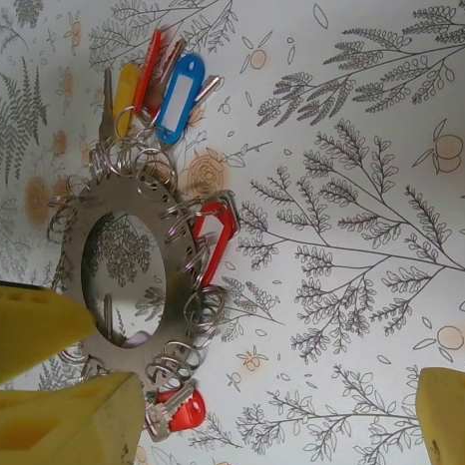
If you were moving the red-edged tag at x=156, y=42 instead, would you move it right or left, as the camera sees it, to put it dead centre?
right
If the red-tagged key at x=189, y=416 were slid left in the camera's view with the gripper held still, would the two get closer?
no
If I poke the red-edged tag at x=156, y=42 on its right side, will it slide toward the centre of the photo?
no
